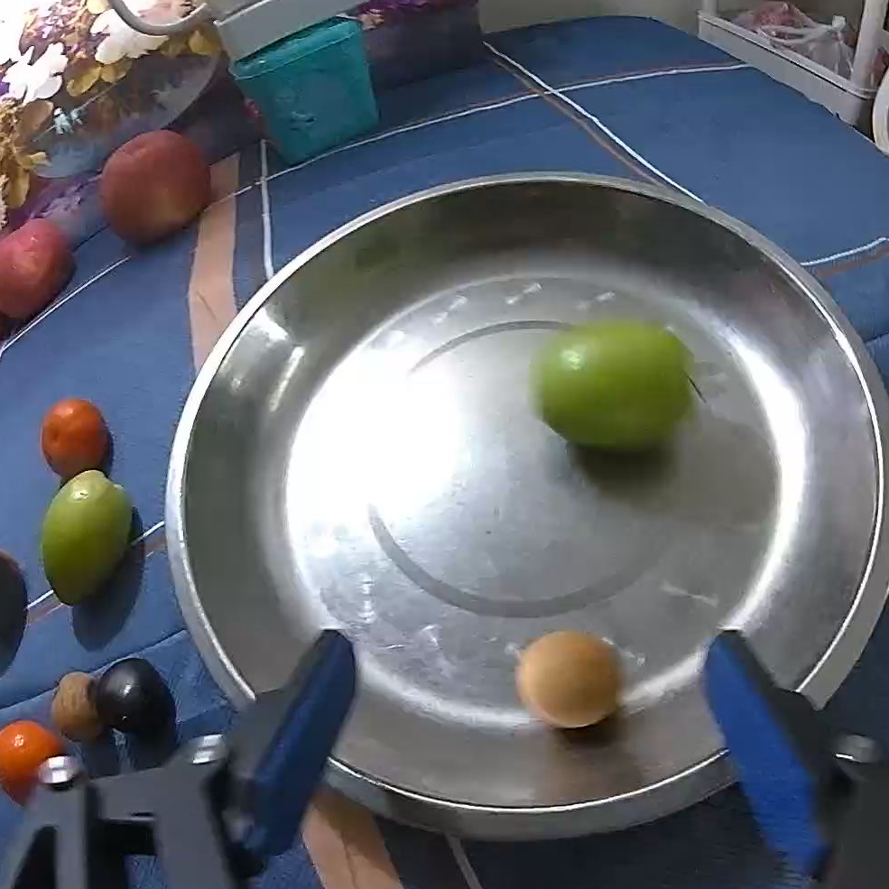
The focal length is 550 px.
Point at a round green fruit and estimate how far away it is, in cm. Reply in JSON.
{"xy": [611, 383], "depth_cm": 15.7}
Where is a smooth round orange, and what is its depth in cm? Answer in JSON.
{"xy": [75, 431], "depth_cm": 18.3}
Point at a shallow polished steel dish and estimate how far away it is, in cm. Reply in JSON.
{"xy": [365, 472], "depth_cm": 18.8}
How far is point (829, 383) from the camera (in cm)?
16.2
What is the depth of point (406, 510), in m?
0.181
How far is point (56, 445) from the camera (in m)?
0.180
